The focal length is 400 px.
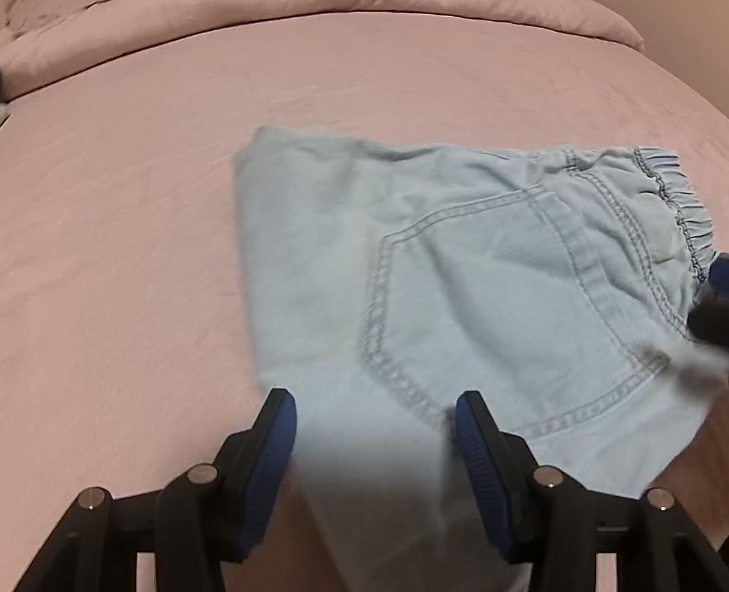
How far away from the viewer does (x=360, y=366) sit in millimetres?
133

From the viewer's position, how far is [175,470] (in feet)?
0.377

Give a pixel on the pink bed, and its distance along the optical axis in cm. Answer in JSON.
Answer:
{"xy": [121, 265], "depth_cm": 16.6}

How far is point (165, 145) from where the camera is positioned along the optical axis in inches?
9.32

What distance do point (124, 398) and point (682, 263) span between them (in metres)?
0.254

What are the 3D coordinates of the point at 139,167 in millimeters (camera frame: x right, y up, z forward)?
(-147, 84, 219)

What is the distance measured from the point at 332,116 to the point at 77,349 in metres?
0.219

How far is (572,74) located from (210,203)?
443 millimetres

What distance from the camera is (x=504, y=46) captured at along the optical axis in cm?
41.5

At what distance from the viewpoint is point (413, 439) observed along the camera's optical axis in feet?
0.388

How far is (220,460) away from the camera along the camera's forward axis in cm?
8.1

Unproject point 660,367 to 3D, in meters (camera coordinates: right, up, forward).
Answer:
(0.125, -0.030, 0.132)

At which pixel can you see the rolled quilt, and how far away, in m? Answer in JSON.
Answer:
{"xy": [379, 2], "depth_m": 0.462}

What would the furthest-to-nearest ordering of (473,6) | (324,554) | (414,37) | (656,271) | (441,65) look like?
(473,6) > (414,37) > (441,65) > (656,271) > (324,554)

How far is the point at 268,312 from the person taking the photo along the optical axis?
0.485 feet

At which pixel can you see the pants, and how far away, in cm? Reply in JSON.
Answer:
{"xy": [481, 292], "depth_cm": 14.2}

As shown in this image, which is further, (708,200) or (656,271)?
(708,200)

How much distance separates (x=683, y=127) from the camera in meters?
0.354

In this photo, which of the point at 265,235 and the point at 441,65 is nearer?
the point at 265,235

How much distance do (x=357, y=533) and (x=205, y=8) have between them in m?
0.560
